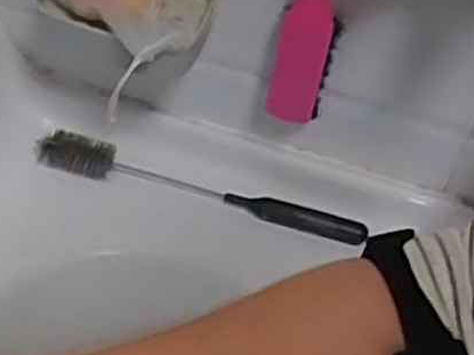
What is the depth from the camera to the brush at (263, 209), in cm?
74.0
